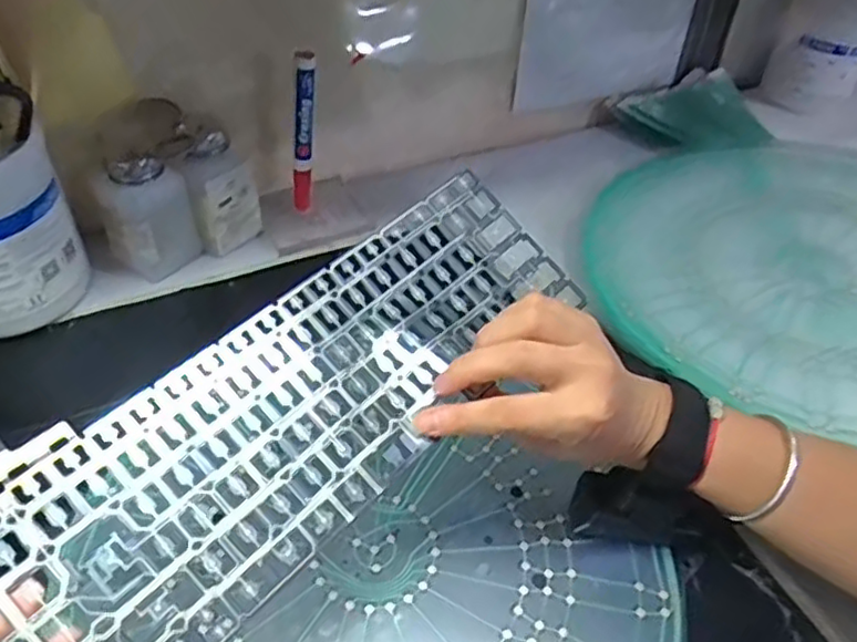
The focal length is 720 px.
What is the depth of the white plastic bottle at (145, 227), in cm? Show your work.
Edge pixels: (140, 158), (175, 272)
Real size parallel to the image plane ≈ 9.2 cm
Apparent size = √((175 - 140)² + (272 - 158)²) = 119 px
Depth = focal length × real size / apparent size = 720 × 9.2 / 119 = 55.7 cm
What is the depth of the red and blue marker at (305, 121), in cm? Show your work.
Edge pixels: (305, 50), (303, 212)
Real size parallel to the image plane ≈ 13.1 cm
Apparent size = √((305 - 303)² + (212 - 50)²) = 162 px
Depth = focal length × real size / apparent size = 720 × 13.1 / 162 = 58.2 cm
